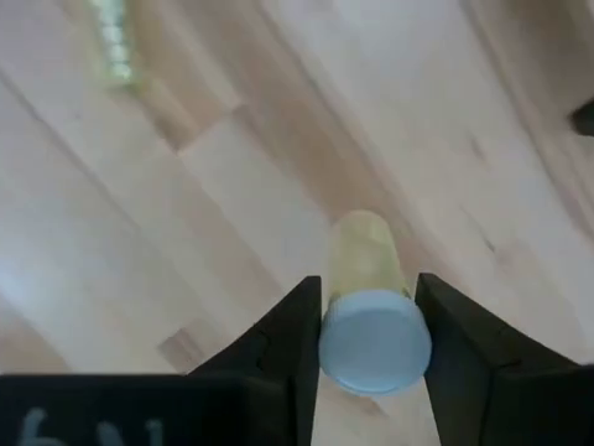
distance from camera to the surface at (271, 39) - 0.196 metres
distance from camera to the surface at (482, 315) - 0.077 metres
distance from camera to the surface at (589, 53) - 0.190 metres
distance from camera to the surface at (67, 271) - 0.237 metres
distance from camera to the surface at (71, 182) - 0.222 metres
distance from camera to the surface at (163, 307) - 0.241 metres
